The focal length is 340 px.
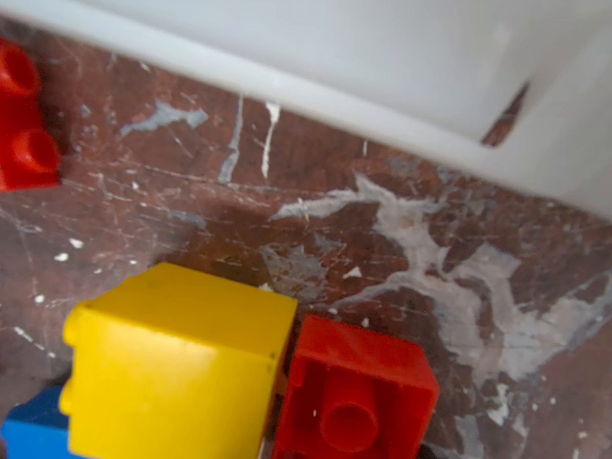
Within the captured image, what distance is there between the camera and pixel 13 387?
10.9cm

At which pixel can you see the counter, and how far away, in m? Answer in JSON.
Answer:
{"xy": [592, 405], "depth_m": 0.091}

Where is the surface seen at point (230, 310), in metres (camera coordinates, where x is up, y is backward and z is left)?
(-0.017, -0.079, 0.017)

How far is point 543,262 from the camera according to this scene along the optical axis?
8.6 cm

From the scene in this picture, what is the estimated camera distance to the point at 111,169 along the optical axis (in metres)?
0.094

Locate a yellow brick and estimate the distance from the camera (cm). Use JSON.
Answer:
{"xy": [178, 378], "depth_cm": 6.6}

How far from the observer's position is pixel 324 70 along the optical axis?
0.052 m

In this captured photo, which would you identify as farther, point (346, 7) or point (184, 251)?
point (184, 251)

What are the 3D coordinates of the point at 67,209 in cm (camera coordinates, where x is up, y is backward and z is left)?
(0.4, -9.7, 6.3)

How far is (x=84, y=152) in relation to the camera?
3.71 inches

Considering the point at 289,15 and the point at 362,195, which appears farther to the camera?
the point at 362,195

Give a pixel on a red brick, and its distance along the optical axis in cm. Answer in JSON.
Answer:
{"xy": [348, 426], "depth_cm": 7.8}

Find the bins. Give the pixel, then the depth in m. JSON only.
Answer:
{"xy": [379, 59], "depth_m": 0.049}

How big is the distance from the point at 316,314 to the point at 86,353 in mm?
53

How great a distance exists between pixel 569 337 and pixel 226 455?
9.2 cm

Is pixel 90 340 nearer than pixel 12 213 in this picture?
Yes

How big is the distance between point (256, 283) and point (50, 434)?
0.065 m

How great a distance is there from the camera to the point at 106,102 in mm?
92

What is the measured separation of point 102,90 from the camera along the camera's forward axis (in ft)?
0.299

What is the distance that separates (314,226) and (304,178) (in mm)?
12

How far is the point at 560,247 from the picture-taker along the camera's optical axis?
3.36 inches
